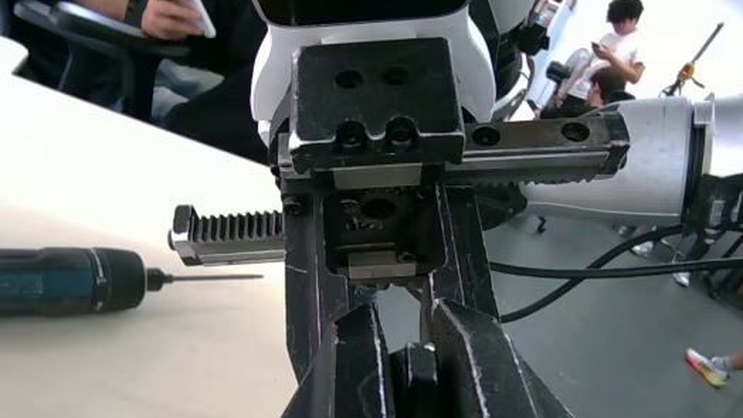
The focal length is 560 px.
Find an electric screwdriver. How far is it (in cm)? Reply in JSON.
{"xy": [9, 284], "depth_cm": 27.2}
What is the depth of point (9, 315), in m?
0.285
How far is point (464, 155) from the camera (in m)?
0.121
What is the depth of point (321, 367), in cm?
7.1
